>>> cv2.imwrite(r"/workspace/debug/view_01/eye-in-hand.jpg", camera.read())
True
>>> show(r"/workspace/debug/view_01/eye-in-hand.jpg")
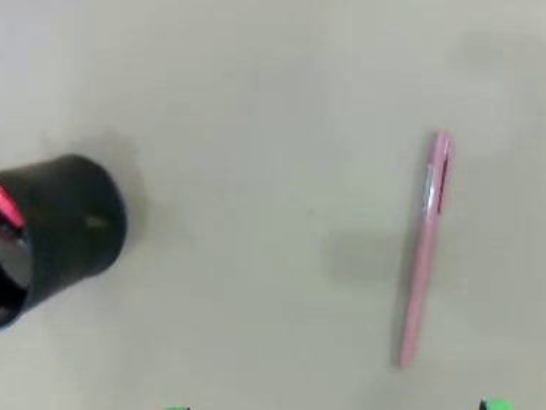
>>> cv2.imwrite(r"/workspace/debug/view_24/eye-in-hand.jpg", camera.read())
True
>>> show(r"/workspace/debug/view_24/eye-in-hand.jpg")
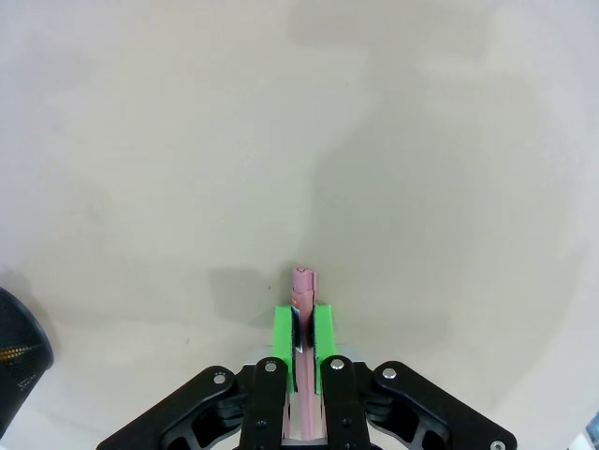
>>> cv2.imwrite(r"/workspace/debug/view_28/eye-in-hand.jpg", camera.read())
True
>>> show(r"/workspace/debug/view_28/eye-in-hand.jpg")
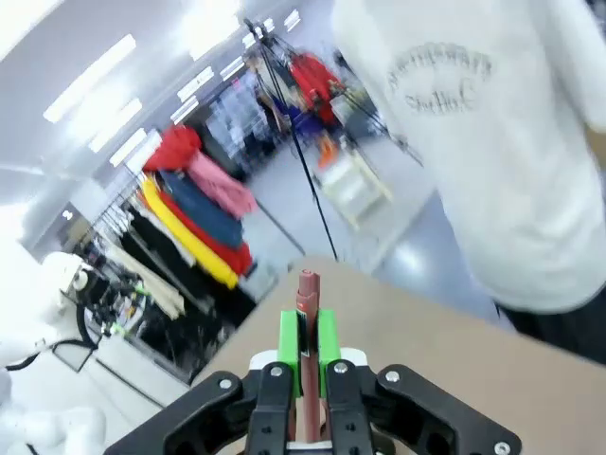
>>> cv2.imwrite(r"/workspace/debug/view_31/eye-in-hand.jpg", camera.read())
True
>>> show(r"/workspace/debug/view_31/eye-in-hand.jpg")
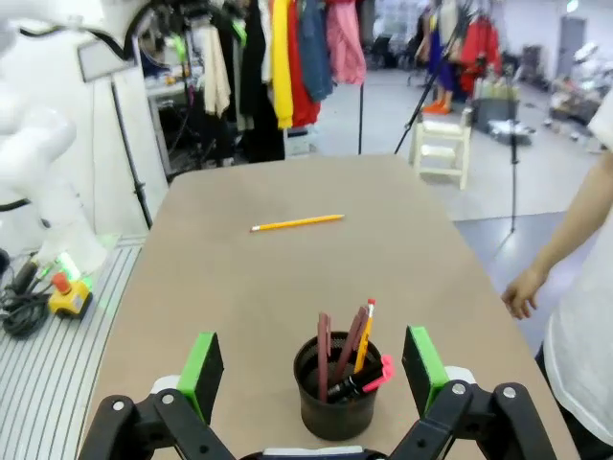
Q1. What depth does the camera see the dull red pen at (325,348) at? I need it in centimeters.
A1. 32.2 cm

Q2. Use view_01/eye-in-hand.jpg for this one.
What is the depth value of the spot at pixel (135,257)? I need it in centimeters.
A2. 33.6 cm

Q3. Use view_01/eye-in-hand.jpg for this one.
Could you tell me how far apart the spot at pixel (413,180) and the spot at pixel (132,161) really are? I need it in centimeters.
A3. 17.1 cm

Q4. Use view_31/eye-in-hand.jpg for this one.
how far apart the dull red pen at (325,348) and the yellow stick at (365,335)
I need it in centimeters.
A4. 4.0 cm

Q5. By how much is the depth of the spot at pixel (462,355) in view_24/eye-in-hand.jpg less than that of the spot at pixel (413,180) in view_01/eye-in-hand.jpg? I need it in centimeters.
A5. 11.4 cm

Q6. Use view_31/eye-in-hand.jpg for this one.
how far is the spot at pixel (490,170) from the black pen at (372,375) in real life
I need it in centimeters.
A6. 311.5 cm

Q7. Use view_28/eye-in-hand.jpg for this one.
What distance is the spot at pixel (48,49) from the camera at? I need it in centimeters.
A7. 203.5 cm

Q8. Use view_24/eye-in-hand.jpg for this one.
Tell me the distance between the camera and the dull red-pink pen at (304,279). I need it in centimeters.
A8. 14.7 cm

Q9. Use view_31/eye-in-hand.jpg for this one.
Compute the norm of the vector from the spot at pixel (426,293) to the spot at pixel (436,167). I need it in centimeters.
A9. 257.6 cm

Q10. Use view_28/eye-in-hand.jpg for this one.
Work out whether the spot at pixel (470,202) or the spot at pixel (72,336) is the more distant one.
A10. The spot at pixel (72,336)

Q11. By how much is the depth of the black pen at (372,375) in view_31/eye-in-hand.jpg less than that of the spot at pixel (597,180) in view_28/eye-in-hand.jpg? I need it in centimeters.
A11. 8.0 cm

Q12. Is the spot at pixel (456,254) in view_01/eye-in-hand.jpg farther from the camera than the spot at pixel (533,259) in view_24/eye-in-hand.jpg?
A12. Yes

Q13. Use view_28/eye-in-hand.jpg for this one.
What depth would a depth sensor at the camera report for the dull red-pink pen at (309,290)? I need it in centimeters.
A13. 14.3 cm

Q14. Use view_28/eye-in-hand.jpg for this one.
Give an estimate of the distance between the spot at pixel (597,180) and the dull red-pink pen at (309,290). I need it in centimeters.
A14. 52.5 cm

